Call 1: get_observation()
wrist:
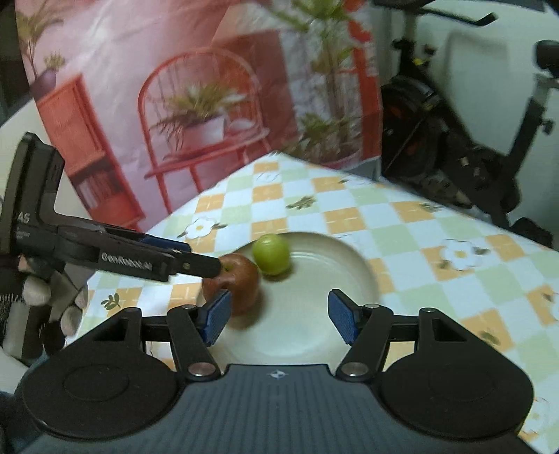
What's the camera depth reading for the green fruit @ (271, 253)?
27.9 centimetres
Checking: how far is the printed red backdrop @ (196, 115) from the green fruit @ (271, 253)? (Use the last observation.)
65.7 centimetres
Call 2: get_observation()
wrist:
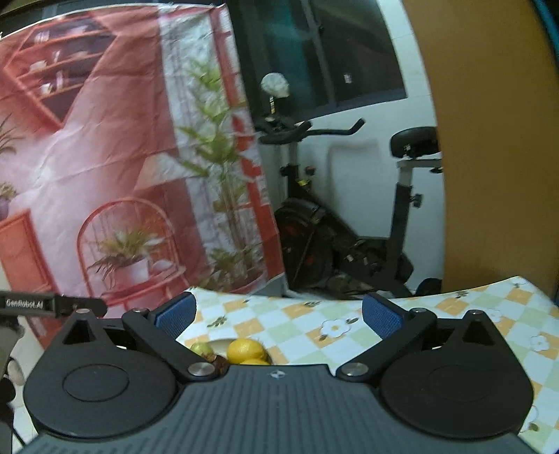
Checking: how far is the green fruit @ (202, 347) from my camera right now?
37.9 centimetres
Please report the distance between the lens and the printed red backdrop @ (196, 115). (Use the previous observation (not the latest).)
74.5 centimetres
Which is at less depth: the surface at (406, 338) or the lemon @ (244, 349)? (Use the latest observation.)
The surface at (406, 338)
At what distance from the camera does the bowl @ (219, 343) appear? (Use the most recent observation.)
41.7 centimetres
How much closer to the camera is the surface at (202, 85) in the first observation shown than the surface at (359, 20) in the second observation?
30.5 centimetres
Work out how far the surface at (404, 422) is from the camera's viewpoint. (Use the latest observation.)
3.6 centimetres
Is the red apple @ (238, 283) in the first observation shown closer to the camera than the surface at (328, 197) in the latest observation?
Yes
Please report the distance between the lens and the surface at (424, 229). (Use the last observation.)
108.3 centimetres
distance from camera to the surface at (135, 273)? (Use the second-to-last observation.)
13.5 centimetres
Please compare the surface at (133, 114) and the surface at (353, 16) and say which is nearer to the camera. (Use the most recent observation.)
The surface at (133, 114)
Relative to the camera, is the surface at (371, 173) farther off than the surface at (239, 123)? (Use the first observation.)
Yes
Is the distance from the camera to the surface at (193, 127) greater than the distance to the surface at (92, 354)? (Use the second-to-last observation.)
Yes
